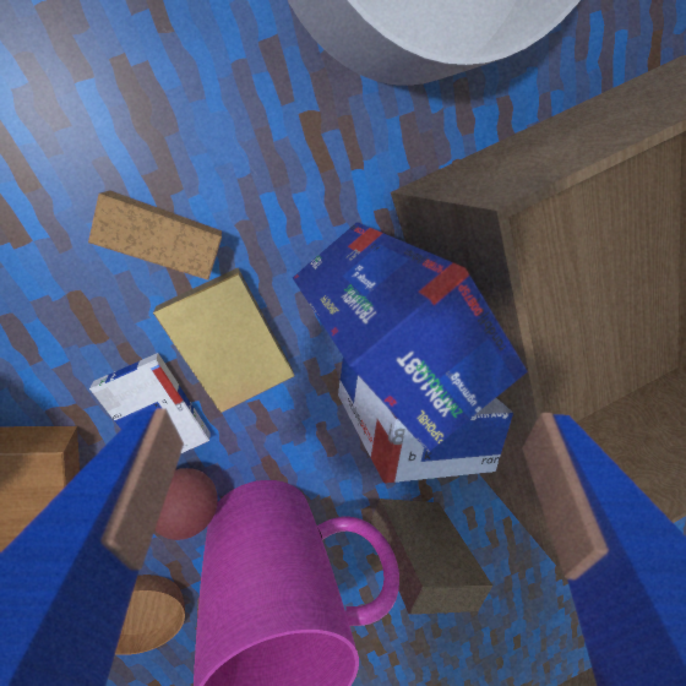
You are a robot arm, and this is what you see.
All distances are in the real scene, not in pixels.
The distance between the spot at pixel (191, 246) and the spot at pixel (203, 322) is 45 mm.
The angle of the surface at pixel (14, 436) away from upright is 0°.
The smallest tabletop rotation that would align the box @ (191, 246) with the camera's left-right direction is 23°.
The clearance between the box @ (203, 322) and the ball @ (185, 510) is 44 mm.
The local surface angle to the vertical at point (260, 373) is 90°.
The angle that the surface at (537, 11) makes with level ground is 89°.
